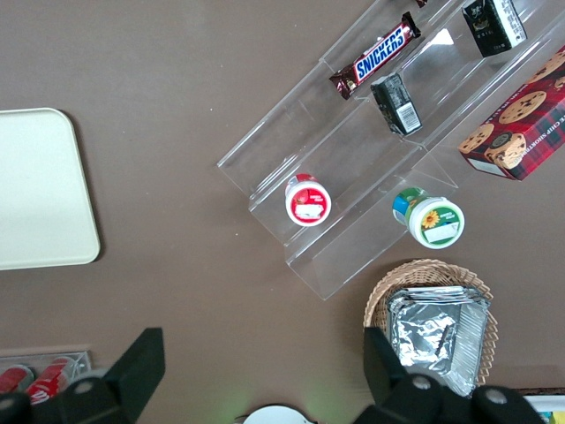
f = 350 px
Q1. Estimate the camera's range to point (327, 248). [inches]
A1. Approx. 23.6 in

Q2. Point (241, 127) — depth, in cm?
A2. Approx. 55.6 cm

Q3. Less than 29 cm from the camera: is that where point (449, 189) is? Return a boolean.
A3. False

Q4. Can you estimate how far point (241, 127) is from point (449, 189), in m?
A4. Approx. 0.334 m

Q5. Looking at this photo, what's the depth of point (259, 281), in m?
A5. Approx. 0.631 m

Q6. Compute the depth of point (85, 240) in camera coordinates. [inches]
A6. Approx. 23.5 in

